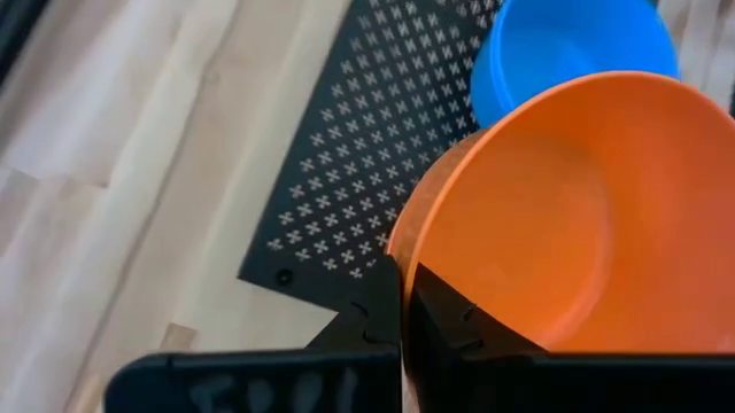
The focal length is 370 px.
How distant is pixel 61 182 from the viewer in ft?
0.970

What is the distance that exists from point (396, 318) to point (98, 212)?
0.324 meters

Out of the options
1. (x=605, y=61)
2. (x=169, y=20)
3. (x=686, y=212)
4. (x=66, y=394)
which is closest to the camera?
(x=686, y=212)

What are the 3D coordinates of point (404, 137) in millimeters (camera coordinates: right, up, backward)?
(21, 45, -228)

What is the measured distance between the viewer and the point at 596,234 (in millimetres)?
153

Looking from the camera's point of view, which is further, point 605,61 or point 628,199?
point 605,61

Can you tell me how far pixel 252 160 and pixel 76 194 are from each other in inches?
5.52

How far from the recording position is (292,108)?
1.136 feet

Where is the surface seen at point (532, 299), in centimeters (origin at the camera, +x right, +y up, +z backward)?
(6.6, -3.7, -15.1)

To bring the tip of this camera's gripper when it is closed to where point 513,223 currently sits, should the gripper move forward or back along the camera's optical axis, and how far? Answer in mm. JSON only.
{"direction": "forward", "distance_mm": 33}

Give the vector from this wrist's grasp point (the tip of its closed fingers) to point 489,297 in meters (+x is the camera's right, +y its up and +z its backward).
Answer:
(0.036, -0.015, -0.035)

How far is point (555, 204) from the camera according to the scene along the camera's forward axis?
14.6cm

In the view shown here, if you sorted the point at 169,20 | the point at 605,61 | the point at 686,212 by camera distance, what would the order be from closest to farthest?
1. the point at 686,212
2. the point at 605,61
3. the point at 169,20

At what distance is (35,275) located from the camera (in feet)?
0.941

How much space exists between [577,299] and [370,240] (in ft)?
0.356

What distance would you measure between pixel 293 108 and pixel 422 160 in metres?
0.169

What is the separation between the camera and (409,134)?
0.228 m

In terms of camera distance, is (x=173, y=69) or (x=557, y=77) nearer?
(x=557, y=77)

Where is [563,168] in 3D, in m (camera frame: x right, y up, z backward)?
(0.074, 0.016, -0.142)

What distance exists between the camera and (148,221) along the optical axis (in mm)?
309

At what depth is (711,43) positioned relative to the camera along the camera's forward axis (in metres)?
0.486

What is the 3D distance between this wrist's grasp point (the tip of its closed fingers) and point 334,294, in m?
0.108

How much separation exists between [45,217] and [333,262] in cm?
25.1

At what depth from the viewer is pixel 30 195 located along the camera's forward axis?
290 millimetres

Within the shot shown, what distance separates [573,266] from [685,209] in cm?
4.4

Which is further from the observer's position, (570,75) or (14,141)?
(14,141)

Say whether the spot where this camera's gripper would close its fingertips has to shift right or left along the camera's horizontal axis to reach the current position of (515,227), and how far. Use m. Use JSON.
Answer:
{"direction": "right", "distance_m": 0.046}
